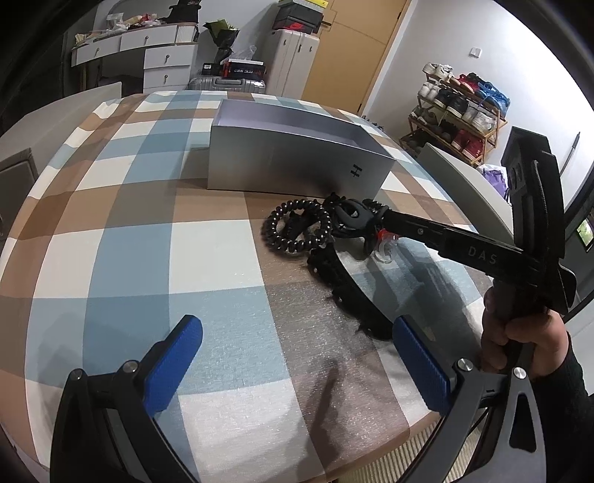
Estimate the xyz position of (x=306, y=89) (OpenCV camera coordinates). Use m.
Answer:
(0.091, -1.600, 1.809)

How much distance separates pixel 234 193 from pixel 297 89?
5.337 ft

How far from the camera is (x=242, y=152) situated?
0.176 meters

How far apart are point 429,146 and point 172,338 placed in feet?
2.046

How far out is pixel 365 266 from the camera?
0.191m

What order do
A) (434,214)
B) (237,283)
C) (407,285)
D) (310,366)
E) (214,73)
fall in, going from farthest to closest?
1. (214,73)
2. (434,214)
3. (407,285)
4. (237,283)
5. (310,366)

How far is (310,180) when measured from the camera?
21.5cm

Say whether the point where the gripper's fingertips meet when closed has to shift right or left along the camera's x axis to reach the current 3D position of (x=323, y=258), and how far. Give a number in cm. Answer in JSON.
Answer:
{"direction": "right", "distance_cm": 2.0}

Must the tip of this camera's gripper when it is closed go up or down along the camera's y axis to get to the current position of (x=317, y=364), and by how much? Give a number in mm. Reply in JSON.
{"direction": "down", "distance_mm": 32}

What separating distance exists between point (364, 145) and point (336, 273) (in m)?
0.188

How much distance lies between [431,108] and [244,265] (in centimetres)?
191.2

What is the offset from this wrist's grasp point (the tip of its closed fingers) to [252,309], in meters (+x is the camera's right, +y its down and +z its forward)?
(-0.028, 0.000, 0.008)

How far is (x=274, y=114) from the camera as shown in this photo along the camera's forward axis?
9.27 inches

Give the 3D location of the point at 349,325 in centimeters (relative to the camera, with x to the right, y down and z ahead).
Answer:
(3.6, 4.9, 15.0)

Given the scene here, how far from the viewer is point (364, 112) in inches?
83.66

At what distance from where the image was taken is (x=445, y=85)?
1010 mm

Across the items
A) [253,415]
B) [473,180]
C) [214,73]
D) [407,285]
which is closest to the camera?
[253,415]

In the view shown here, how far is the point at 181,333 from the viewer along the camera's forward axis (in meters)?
0.087

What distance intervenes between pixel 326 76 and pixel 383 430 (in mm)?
2459

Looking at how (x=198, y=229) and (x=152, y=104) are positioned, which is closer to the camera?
(x=198, y=229)

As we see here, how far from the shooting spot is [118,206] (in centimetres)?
15.5

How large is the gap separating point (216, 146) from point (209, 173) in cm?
2.8

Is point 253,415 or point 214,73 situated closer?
point 253,415

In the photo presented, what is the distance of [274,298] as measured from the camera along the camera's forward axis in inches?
5.83

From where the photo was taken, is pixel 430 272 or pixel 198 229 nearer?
pixel 198 229

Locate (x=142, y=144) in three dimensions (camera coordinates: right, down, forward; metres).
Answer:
(-0.204, -0.144, 0.224)

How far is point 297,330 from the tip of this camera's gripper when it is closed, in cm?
1.5
